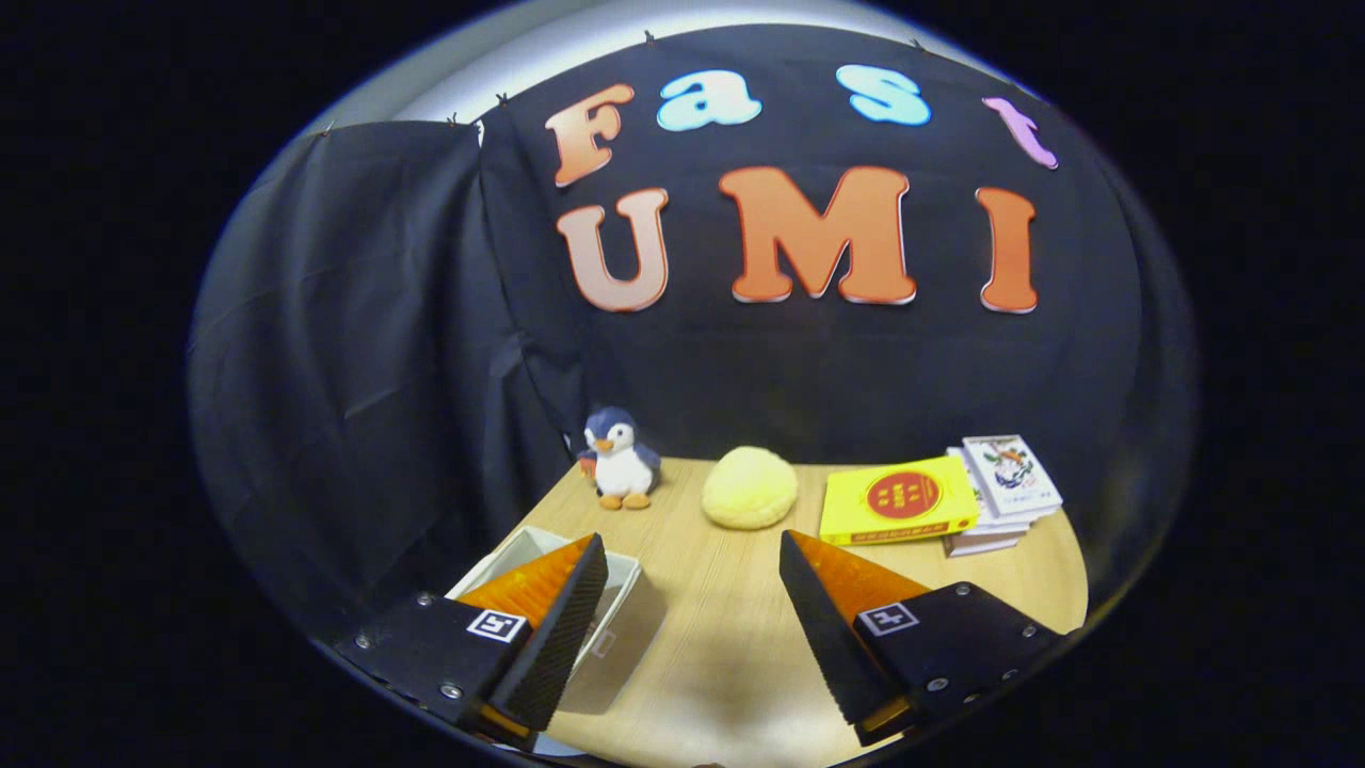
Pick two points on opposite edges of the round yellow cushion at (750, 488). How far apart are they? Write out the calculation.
Physical span ≈ 16.5 cm
Endpoints: (702, 488), (798, 488)
Span in pixels = 798 - 702 = 96 px
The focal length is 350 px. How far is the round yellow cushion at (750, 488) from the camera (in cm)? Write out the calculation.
Depth = focal length × physical span / span in pixels = 350 × 16.5 / 96 = 60.2 cm
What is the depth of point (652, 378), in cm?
87.9
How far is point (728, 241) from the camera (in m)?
0.644
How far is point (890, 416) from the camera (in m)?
0.663
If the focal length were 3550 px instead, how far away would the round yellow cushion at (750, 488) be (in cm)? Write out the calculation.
Depth = focal length × physical span / span in pixels = 3550 × 16.5 / 96 = 610.2 cm
